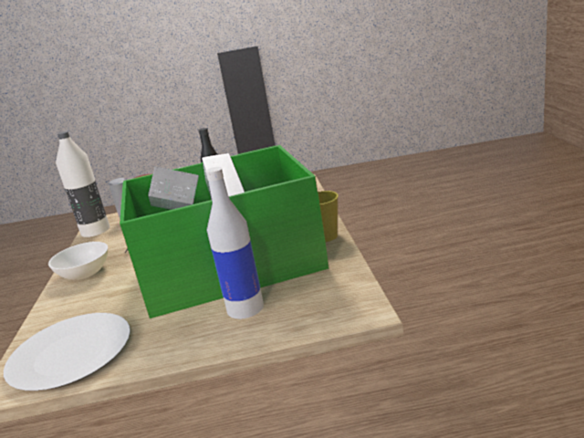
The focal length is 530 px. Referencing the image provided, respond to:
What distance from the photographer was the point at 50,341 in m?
1.07

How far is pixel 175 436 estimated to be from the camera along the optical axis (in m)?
2.07

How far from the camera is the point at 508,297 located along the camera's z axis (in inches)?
101.17

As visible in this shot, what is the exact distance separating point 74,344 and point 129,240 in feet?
0.78

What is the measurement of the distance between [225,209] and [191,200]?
0.14 meters

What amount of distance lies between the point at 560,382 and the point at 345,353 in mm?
866

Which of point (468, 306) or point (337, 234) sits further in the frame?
point (468, 306)

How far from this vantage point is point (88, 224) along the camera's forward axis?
1569mm

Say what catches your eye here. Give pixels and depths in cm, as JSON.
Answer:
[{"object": "bottle", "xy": [232, 252], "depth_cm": 98.6}, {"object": "plate", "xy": [66, 351], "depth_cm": 102.8}, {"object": "bowl", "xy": [78, 258], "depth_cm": 139.1}]

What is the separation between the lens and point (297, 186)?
1084 mm

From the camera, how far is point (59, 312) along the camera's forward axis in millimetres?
1184

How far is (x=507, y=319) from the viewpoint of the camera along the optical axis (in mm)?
2410

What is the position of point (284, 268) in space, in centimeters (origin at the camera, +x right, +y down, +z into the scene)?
(-1.7, 10.8, 114.2)

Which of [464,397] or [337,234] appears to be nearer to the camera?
[337,234]

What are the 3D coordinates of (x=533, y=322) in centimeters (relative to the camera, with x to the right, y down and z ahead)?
(108.4, 46.5, 236.4)

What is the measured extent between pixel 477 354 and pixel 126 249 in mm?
1556

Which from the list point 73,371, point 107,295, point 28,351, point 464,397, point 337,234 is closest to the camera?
point 73,371

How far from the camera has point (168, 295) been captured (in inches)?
42.93
